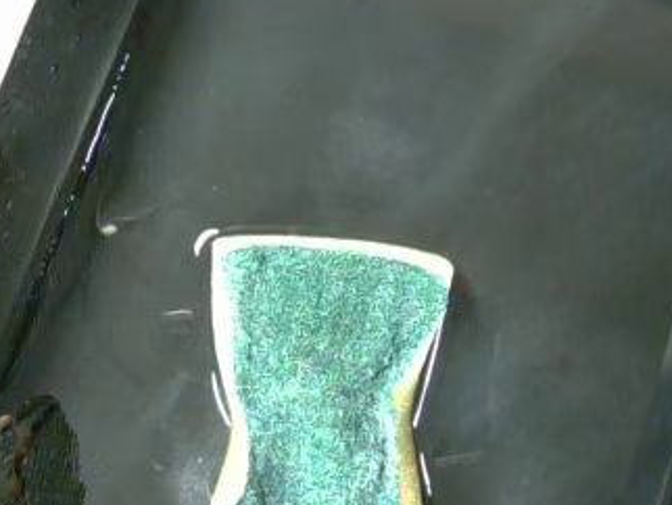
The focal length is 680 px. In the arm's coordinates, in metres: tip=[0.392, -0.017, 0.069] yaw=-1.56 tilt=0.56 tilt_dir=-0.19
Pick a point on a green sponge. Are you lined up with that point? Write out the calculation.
Green sponge: pixel (326, 303)
Where the gripper would land: (379, 372)
Gap right in the picture ≈ -0.011 m
Gap up in the picture ≈ 0.015 m
Picture right, in the arm's axes = (cos(yaw), sin(yaw)) = (cos(-1.56), sin(-1.56)) = (0.011, -1.000)
Picture up, in the arm's axes = (-sin(yaw), cos(yaw)) = (1.000, 0.011)
Move = gap right * picture right + gap up * picture up = -0.011 * (0.011, -1.000) + 0.015 * (1.000, 0.011) = (0.015, 0.011) m
New position = tip + move = (0.392, -0.017) + (0.015, 0.011) = (0.407, -0.006) m
Distance to move = sqrt(0.015^2 + 0.011^2) = 0.019 m
Lined up (within 0.02 m)? 0.019 < 0.02, so yes
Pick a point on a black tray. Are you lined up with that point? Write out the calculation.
Black tray: pixel (531, 46)
Where the gripper would land: (379, 372)
Gap right in the picture ≈ 0.042 m
Gap up in the picture ≈ 0.082 m
Picture right, in the arm's axes = (cos(yaw), sin(yaw)) = (cos(-1.56), sin(-1.56)) = (0.011, -1.000)
Picture up, in the arm's axes = (-sin(yaw), cos(yaw)) = (1.000, 0.011)
Move = gap right * picture right + gap up * picture up = 0.042 * (0.011, -1.000) + 0.082 * (1.000, 0.011) = (0.082, -0.041) m
New position = tip + move = (0.392, -0.017) + (0.082, -0.041) = (0.474, -0.058) m
Distance to move = sqrt(0.082^2 + (-0.041)^2) = 0.092 m
Lined up (within 0.02 m)? 0.092 >= 0.02, so no
